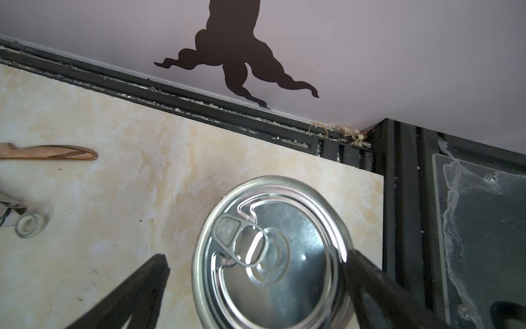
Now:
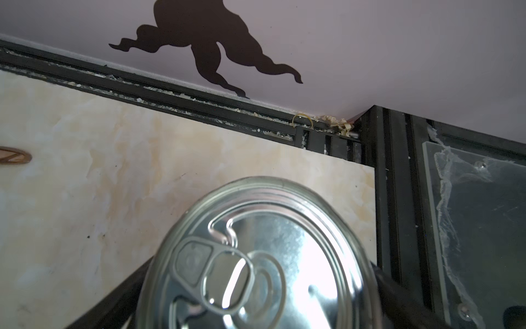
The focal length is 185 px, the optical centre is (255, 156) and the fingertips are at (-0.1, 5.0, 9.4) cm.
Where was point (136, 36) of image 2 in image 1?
[177, 57]
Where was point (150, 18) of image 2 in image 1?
[191, 43]
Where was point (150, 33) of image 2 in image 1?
[190, 55]
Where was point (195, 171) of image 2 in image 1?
[224, 172]
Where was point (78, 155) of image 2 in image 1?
[132, 155]
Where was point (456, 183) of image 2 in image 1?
[463, 193]
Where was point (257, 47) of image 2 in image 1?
[280, 67]
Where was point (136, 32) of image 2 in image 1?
[178, 54]
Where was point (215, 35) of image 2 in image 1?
[244, 57]
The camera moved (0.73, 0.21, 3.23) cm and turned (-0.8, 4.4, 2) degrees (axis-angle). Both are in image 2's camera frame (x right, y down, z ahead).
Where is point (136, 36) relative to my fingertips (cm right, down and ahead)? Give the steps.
Match in image 1: (177, 57)
Lens distortion: small, but non-square pixels can throw off triangulation
Depth: about 22.3 cm
Right of the camera: about -14.4 cm
Down from the camera: about -13.5 cm
Offset = (right, down, depth) - fingertips = (-14.4, -13.5, 22.3) - (-0.1, 5.0, 9.4) = (-14.3, -18.5, 12.9) cm
Between the fingers? no
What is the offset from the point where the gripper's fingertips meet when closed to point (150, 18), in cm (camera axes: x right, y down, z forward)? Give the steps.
Match in image 1: (191, 43)
Lens distortion: small
Corrected for the turn = (191, 43) rotated by (0.8, -4.4, -2) degrees = (170, 38)
Shift in x = 170 - 150 = 20 px
Pixels from centre = 170 - 255 = -85 px
Depth = (focal length * move right - pixels from centre * move ahead) / shift = (185 * 0.73 - (-85) * 3.23) / 20 = (135.05 - (-274.55)) / 20 = 409.6 / 20 = 20.5 cm
Right of the camera: about -11.7 cm
Down from the camera: about -14.3 cm
Offset = (right, down, depth) - fingertips = (-11.7, -14.3, 20.5) - (-0.1, 5.0, 9.4) = (-11.6, -19.3, 11.1) cm
Between the fingers? no
